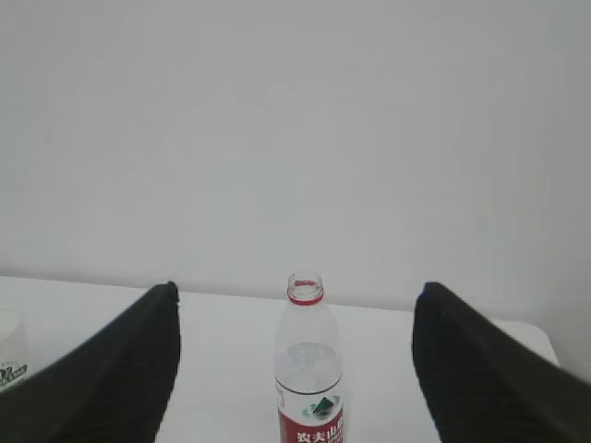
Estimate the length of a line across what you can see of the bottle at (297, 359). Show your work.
Physical size ≈ 6.0 cm
Endpoints: (274, 361), (341, 356)
Apparent size = √((341 − 274)² + (361 − 356)²) = 67 px
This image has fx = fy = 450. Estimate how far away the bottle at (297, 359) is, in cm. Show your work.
Distance = focal length × physical size / apparent size = 450 × 6.0 / 67 = 40.3 cm
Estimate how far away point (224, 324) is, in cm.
67.5
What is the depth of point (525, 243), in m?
0.619
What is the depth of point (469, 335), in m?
0.088
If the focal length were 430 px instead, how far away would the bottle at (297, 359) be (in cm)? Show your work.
Distance = focal length × physical size / apparent size = 430 × 6.0 / 67 = 38.5 cm
